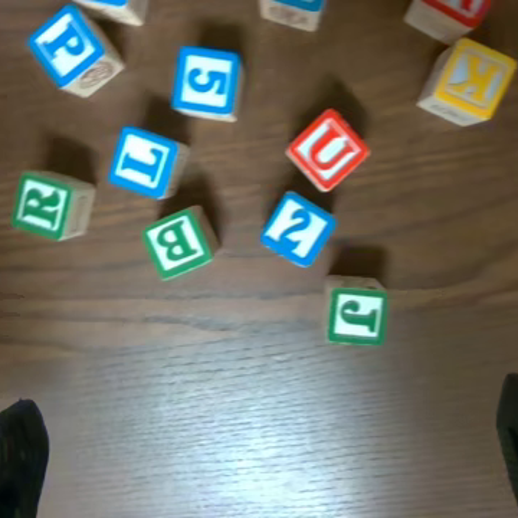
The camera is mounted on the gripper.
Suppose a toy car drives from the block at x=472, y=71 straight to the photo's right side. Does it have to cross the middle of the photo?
No
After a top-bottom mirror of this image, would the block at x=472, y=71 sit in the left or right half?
Right
